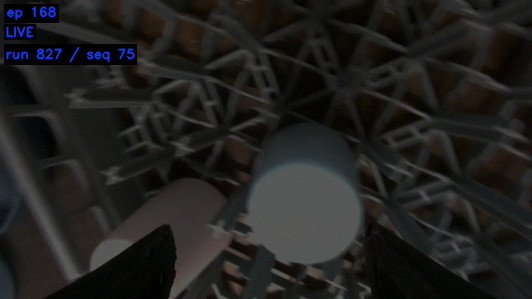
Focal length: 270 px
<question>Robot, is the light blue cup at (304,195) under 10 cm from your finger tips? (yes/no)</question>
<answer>Yes.</answer>
